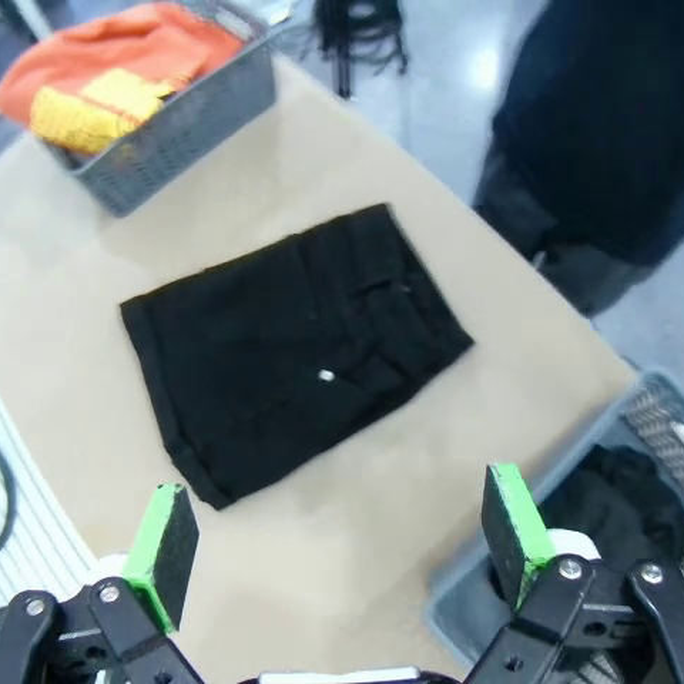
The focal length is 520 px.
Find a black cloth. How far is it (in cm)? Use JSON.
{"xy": [274, 352], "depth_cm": 51.8}
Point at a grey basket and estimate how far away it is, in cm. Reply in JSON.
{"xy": [141, 163], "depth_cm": 54.7}
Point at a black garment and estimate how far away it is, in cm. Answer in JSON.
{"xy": [613, 499], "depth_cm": 40.3}
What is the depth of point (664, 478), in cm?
49.7
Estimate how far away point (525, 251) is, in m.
0.843
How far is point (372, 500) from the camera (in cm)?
51.2
